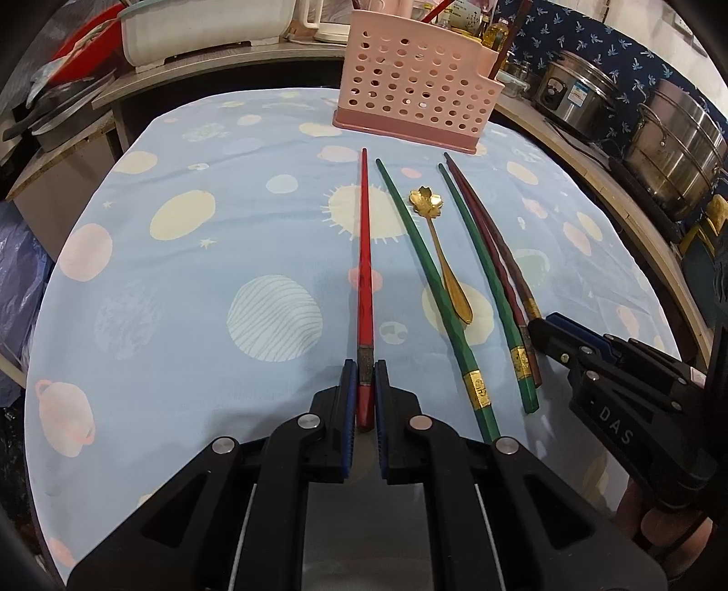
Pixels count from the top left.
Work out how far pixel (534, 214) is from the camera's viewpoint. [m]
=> About 0.246 m from the camera.
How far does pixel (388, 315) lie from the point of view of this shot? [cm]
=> Pixel (388, 315) sits about 14.7 cm away.
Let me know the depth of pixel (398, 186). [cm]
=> Roughly 22.0 cm.
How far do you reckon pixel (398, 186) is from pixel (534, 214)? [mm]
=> I get 152 mm.
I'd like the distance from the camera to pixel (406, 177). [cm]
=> Its depth is about 23.0 cm.
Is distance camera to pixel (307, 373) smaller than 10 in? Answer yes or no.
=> Yes.
